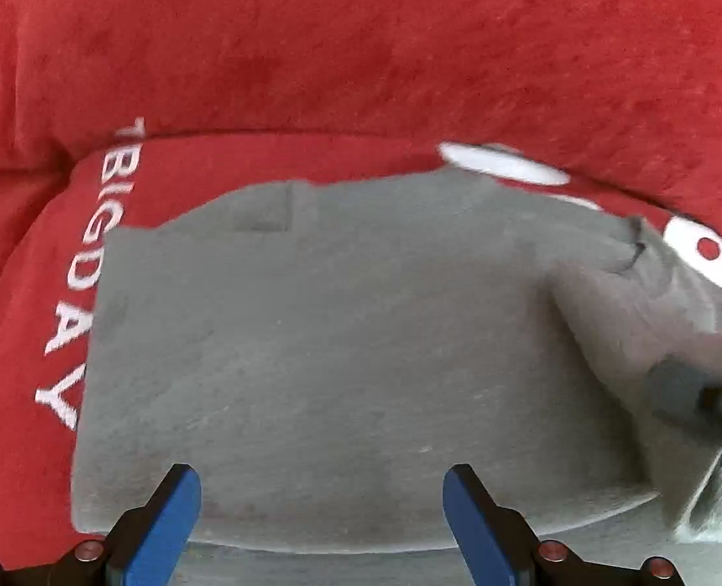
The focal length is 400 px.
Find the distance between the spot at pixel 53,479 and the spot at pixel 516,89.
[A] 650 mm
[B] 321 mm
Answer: [B]
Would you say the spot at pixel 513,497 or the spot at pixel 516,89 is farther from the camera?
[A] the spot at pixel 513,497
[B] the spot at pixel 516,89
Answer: [B]
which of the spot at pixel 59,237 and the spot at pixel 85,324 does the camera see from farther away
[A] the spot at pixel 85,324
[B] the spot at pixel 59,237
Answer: [B]
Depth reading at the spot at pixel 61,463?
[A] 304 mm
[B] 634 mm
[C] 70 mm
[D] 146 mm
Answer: [D]
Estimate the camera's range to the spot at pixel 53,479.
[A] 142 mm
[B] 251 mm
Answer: [A]
